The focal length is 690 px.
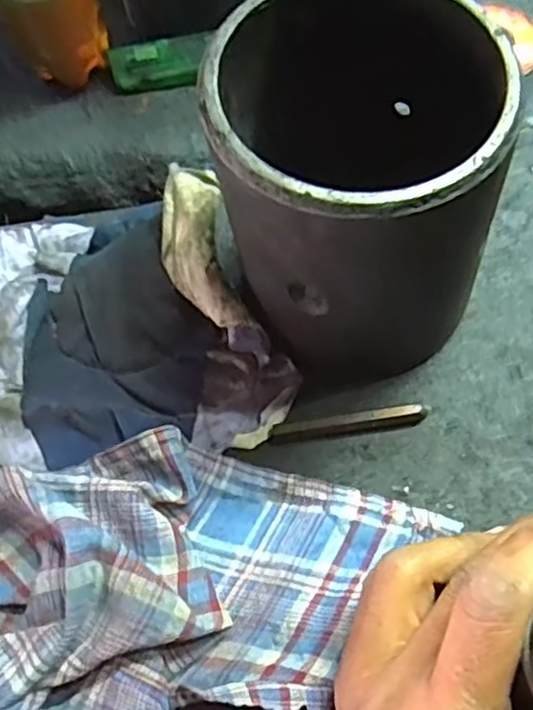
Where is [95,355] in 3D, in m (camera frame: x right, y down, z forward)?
(-0.077, 0.002, 0.341)

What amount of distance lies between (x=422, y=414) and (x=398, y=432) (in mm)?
14

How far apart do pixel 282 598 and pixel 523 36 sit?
11.72 inches

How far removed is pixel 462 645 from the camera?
18.8 centimetres

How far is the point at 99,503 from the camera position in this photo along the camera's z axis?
28.2cm

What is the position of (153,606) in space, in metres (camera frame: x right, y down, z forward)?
(-0.040, 0.093, 0.256)

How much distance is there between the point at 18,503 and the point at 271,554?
3.96 inches

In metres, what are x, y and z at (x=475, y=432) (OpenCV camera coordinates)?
(0.099, 0.037, 0.311)

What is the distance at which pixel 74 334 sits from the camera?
347 millimetres

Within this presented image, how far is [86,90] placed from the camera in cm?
43.3

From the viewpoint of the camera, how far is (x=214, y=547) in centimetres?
29.5

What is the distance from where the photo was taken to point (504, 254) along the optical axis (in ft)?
1.17

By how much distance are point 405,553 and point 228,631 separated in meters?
0.09

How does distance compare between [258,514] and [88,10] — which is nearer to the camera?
[258,514]

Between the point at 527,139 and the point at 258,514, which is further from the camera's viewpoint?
the point at 527,139

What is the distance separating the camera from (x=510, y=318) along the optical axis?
13.33 inches

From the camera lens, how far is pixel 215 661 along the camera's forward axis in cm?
26.8

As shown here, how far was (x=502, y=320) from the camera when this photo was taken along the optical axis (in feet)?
1.11

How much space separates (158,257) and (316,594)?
0.559 ft

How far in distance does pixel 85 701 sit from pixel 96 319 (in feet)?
0.55
